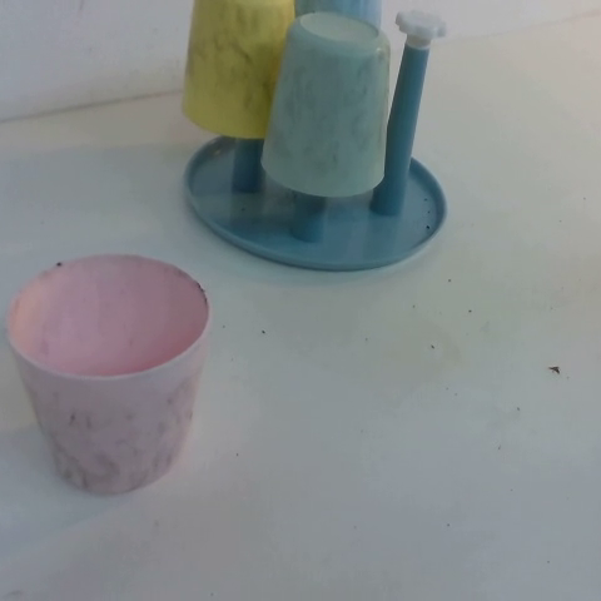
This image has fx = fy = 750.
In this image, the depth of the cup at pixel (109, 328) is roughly 33.5 cm.
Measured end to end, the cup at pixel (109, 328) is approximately 10.0 cm.
